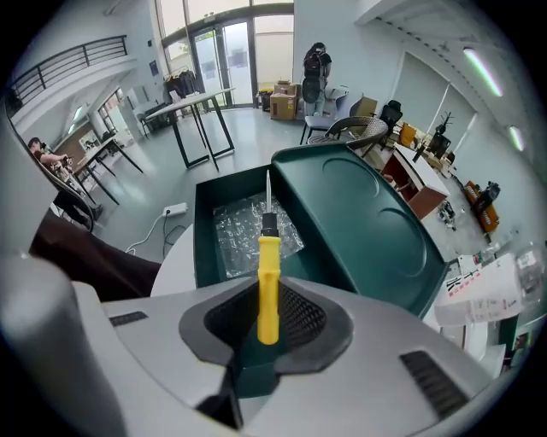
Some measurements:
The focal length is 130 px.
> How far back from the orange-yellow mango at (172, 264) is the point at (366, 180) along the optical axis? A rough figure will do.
I'd need a view that shows the orange-yellow mango, and this one doesn't.
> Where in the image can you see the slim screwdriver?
(267, 272)
